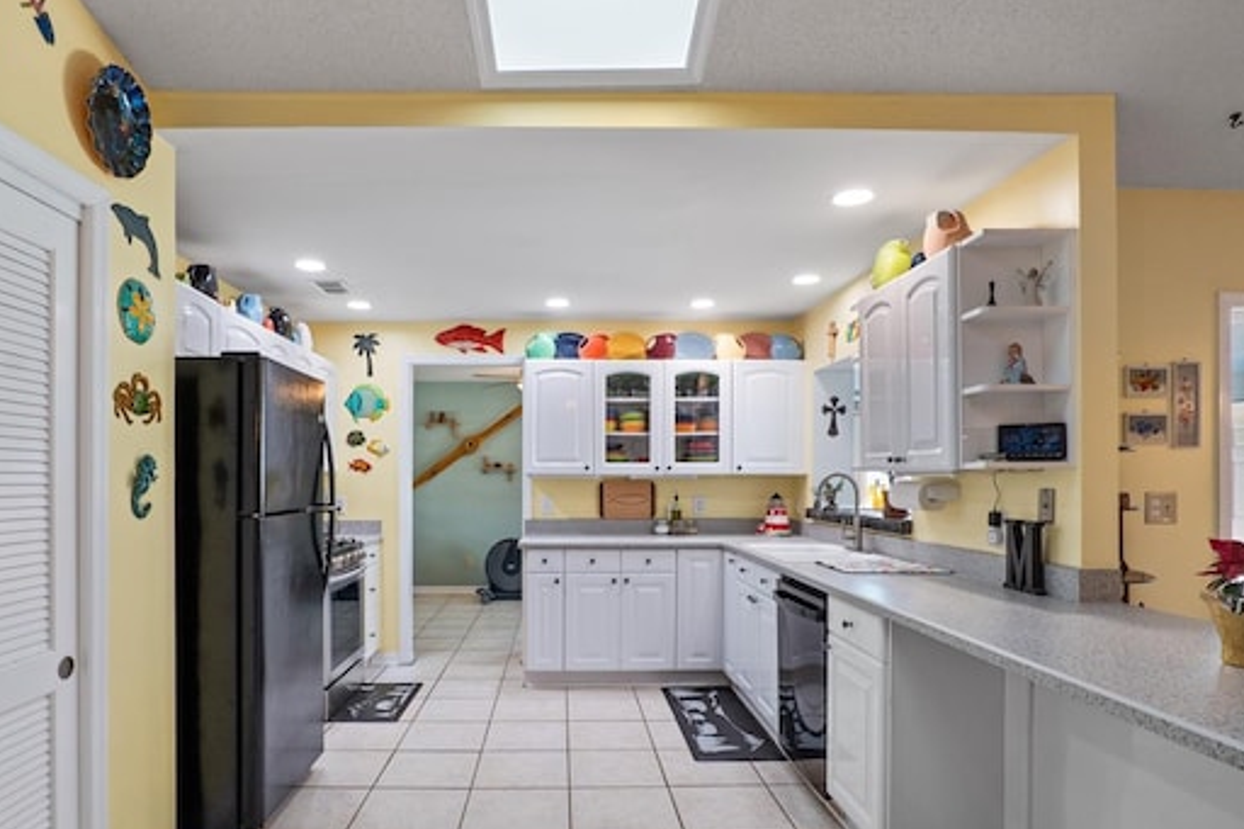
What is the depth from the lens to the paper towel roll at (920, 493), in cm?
315.0
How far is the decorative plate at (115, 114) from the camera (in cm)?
202.3
